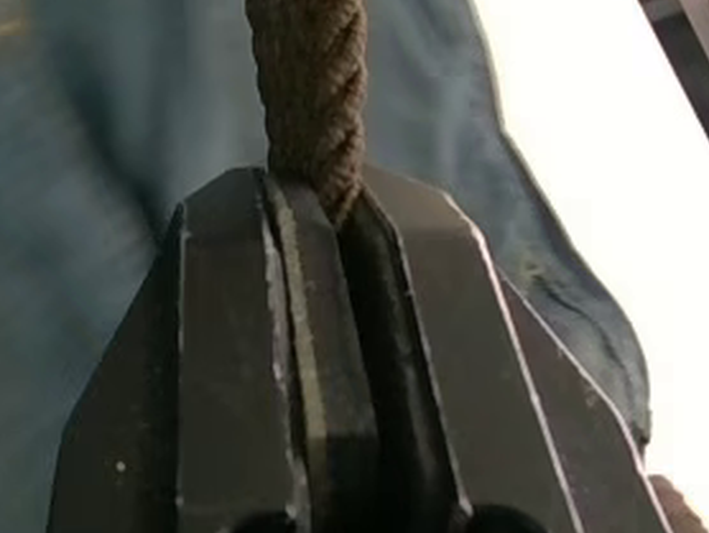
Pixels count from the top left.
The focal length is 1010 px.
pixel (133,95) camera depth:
219 millimetres.
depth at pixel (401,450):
64 millimetres.
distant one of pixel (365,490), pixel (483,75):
Pixel (483,75).
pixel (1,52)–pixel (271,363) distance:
148 millimetres.
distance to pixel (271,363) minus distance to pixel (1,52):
-124 millimetres.
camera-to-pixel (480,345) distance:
68 millimetres.
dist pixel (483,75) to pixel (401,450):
338 millimetres.
